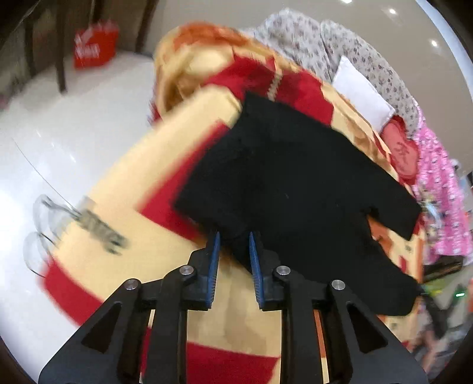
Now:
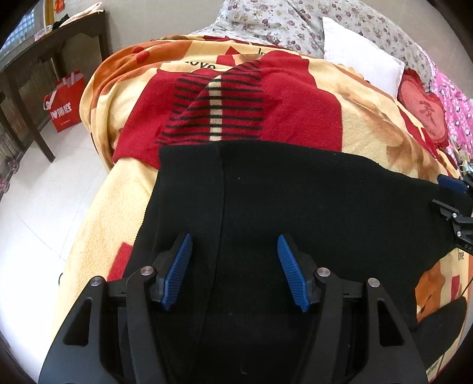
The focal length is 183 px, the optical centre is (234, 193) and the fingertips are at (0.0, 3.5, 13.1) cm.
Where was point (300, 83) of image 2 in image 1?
[317, 91]
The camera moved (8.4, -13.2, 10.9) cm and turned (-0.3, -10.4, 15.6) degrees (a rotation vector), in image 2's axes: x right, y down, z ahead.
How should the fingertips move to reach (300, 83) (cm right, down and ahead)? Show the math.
In image 1: (317, 91)
Lens distortion: too large to triangulate
Depth by eye ≈ 15.3 cm
Right of the camera ≈ 6.8 cm
Down from the camera ≈ -11.3 cm
From the fingertips = (right, down, depth) - fingertips = (6.8, -11.3, 15.3) - (0.0, 3.5, 13.1) = (6.8, -14.8, 2.2) cm
Would closing now pinch that exact spot? no
